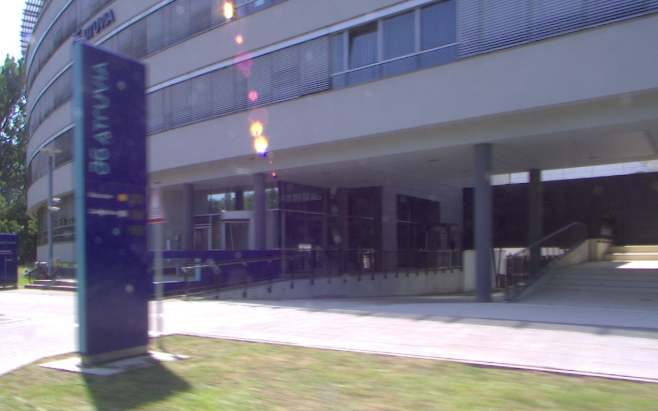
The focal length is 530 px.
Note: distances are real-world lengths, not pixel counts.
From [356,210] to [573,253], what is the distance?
10467 mm

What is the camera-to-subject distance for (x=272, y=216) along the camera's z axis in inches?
853

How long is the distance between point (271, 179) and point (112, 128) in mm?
14598

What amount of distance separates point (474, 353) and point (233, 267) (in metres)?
11.8

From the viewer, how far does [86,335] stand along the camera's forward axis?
6.05m

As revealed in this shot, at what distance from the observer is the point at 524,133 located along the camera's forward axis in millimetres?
14408

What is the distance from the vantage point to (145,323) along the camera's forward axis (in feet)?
22.2

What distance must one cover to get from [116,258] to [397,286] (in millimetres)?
18879

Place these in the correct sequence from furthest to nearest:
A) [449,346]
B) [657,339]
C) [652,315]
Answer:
[652,315]
[657,339]
[449,346]

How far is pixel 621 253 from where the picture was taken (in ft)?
93.7

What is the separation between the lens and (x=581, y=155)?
1721cm

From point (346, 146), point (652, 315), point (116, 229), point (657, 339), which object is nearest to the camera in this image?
point (116, 229)

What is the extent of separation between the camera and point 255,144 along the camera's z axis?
18785 millimetres

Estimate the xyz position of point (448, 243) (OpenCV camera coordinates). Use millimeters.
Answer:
(6630, 2073, 29978)

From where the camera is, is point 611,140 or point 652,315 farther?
point 611,140

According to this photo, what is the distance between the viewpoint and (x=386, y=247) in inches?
1032

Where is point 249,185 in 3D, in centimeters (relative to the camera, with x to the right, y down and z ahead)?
(-343, -84, 2251)

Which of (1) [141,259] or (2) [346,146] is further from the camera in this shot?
(2) [346,146]

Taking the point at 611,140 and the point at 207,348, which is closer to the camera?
the point at 207,348

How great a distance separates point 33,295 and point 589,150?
17778mm

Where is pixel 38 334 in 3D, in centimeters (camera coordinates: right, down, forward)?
(-508, 215, 873)

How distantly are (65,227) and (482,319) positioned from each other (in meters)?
28.8

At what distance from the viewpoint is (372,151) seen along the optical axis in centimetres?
1693
